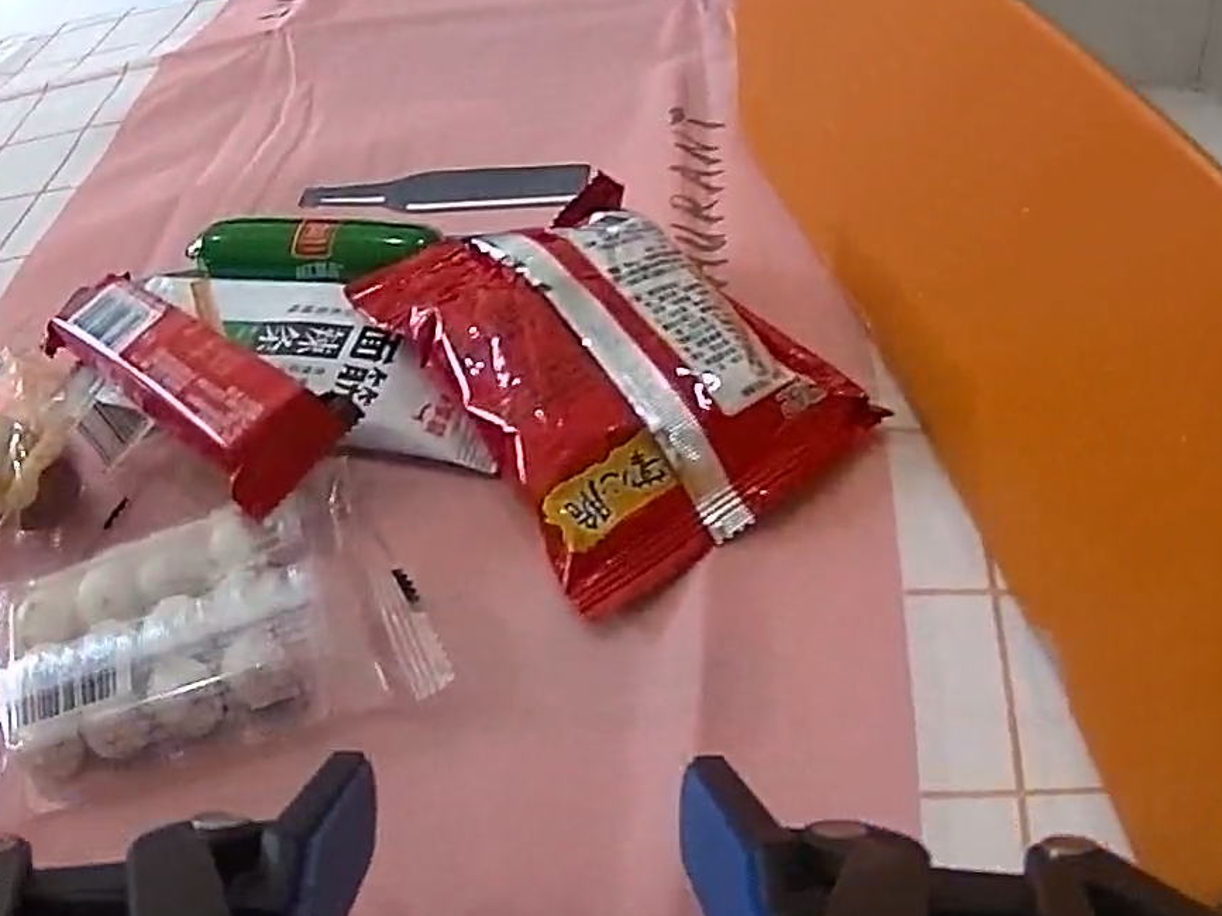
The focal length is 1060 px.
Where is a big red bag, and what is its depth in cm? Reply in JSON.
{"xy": [616, 398], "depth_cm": 23.4}
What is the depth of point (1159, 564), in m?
0.16
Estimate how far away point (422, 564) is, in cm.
24.0
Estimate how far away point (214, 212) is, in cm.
35.2
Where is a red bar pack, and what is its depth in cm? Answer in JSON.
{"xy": [193, 391], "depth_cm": 24.6}
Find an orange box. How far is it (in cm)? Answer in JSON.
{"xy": [1081, 369], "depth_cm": 16.8}
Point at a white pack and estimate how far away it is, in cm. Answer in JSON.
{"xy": [377, 384], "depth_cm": 26.8}
